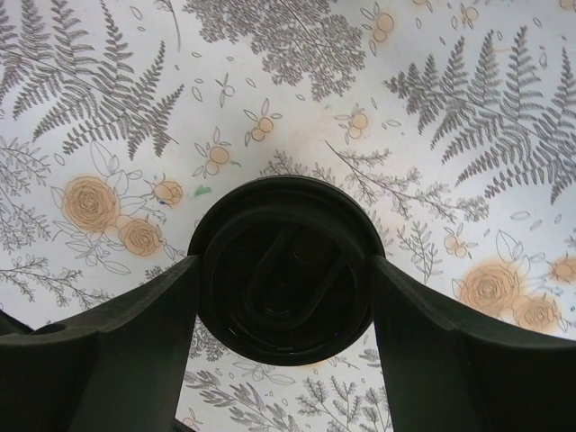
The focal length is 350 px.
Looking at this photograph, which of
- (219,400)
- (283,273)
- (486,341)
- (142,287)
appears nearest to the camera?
(486,341)

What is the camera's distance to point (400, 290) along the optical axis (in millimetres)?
108

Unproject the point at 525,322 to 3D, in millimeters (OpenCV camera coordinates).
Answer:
(175, 76, 258)

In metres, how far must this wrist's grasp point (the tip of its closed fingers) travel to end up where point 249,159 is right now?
0.11

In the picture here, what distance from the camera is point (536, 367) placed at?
0.05 meters

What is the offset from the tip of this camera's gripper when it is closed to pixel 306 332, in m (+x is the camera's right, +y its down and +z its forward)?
(0.009, 0.029, 0.001)

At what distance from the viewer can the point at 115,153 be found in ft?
0.78

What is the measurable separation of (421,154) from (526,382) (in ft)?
0.65

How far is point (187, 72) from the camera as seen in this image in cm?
22.4

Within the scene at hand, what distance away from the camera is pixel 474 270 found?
250 millimetres

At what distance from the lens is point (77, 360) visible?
2.46 inches

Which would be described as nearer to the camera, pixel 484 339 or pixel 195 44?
pixel 484 339

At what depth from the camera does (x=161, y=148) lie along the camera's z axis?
23.6 centimetres

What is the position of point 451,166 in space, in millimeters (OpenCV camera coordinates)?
(108, -36, 234)

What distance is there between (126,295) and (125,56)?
0.18m

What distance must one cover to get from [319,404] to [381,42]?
0.27m

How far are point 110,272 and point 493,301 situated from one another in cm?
28.1

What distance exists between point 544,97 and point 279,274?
210 mm

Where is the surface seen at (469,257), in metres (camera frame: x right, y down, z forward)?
(0.128, 0.027, 0.248)

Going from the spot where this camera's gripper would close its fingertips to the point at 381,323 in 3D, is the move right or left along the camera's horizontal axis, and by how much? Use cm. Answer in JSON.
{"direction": "right", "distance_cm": 3.5}

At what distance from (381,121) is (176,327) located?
178mm

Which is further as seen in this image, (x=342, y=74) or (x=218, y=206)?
(x=342, y=74)

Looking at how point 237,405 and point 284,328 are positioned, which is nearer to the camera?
point 284,328

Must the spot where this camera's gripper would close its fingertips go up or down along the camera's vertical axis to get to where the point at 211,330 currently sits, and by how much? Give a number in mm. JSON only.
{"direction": "down", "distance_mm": 28}

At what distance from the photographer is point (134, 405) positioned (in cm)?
8.5

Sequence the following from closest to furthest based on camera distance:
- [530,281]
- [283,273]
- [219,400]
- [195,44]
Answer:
[283,273] → [195,44] → [530,281] → [219,400]

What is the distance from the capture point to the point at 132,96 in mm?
229
